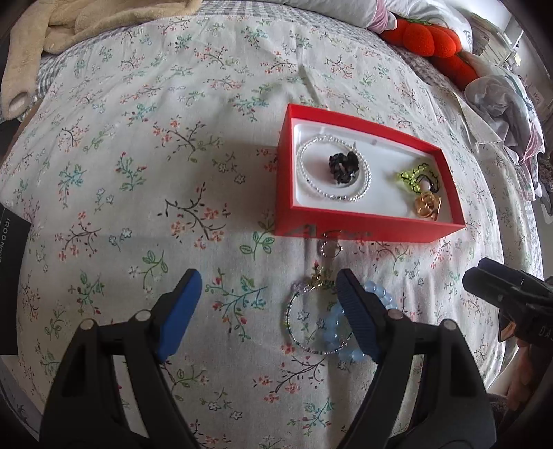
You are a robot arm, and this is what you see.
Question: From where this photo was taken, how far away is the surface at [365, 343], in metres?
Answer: 0.07 m

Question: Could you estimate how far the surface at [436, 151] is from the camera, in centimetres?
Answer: 17 cm

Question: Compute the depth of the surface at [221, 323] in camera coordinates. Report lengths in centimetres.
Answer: 14 cm

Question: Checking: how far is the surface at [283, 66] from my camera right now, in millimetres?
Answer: 276 mm

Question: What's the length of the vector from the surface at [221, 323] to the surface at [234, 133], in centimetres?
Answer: 17 cm

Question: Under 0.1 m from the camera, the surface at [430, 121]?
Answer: no

